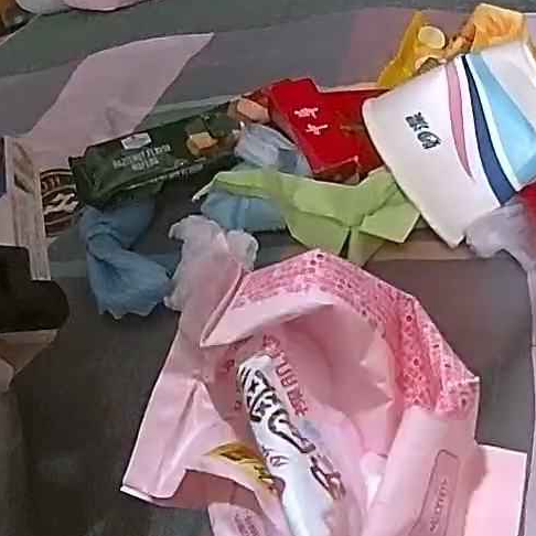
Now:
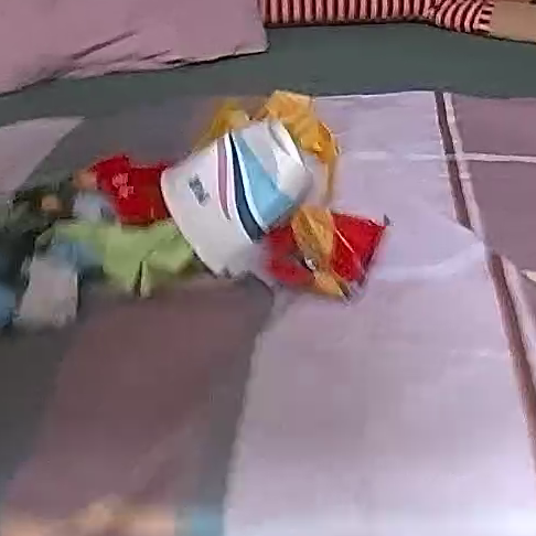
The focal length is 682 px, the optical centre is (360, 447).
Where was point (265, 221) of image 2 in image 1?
[519, 177]
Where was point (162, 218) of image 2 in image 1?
[372, 168]
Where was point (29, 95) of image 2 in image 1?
[144, 10]
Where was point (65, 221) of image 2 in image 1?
[228, 165]
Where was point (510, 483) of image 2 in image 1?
out of view
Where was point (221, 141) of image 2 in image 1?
[449, 68]
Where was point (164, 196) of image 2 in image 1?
[372, 137]
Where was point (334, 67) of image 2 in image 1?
out of view
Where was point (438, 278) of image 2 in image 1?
out of view
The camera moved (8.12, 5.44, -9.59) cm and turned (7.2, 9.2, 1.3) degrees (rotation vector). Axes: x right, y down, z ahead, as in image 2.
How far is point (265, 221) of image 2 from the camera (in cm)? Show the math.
Same point in image 1: (519, 177)
Lens distortion: too large to triangulate
Depth by eye ≈ 40.0 cm
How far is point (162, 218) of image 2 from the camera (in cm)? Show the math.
Same point in image 1: (372, 168)
Lens distortion: too large to triangulate
Depth by eye ≈ 41.1 cm
